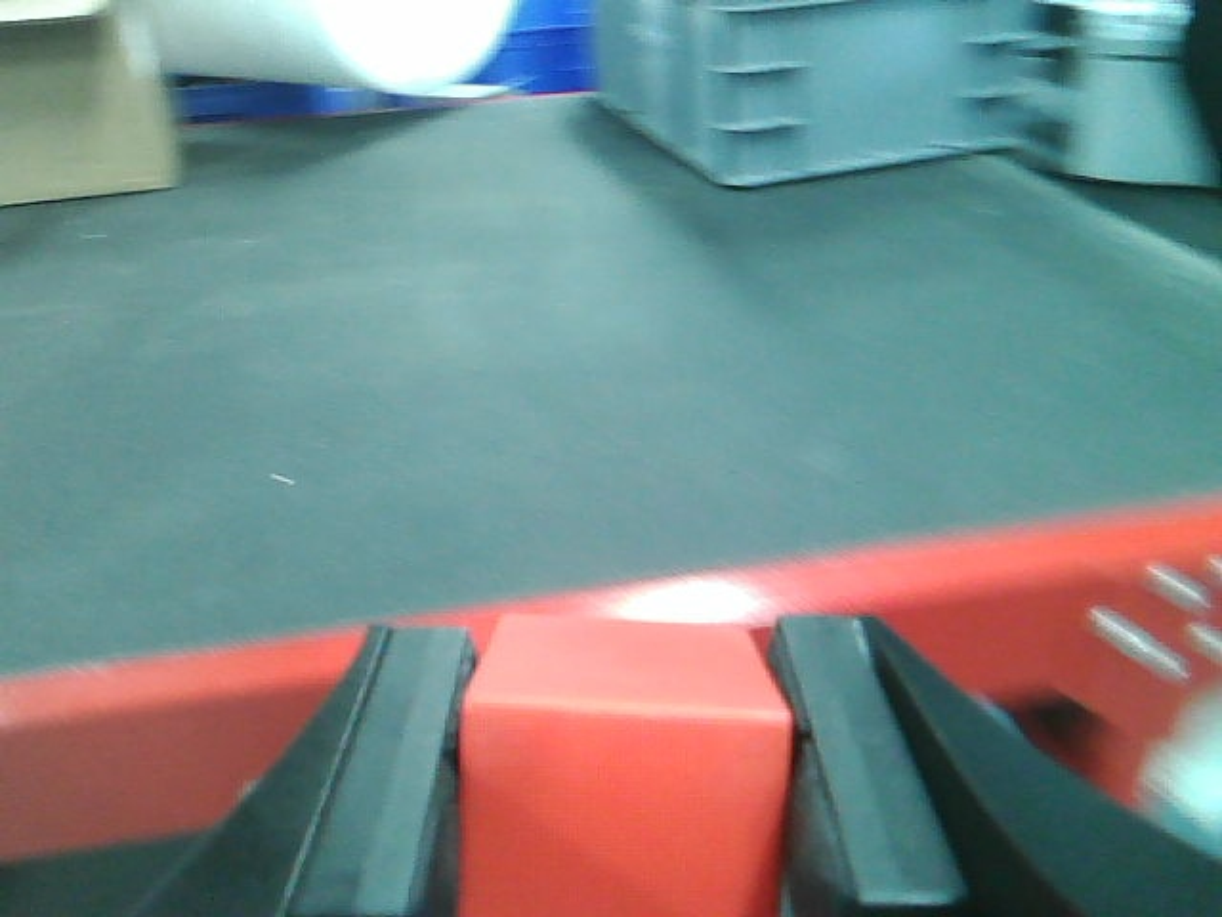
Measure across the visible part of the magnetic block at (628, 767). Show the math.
Physical size ≈ 3.2 cm
Edge pixels: (460, 765), (788, 769)
Size in pixels = √((788 − 460)² + (769 − 765)²) = 328 px
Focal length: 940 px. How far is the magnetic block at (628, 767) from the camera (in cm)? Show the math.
Distance = focal length × physical size / size in pixels = 940 × 3.2 / 328 = 9.2 cm
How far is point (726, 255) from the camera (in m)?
0.98
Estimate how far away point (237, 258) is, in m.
1.03
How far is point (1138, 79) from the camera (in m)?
0.83
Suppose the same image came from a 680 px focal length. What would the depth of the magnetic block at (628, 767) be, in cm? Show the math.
Distance = focal length × physical size / size in pixels = 680 × 3.2 / 328 = 6.6 cm
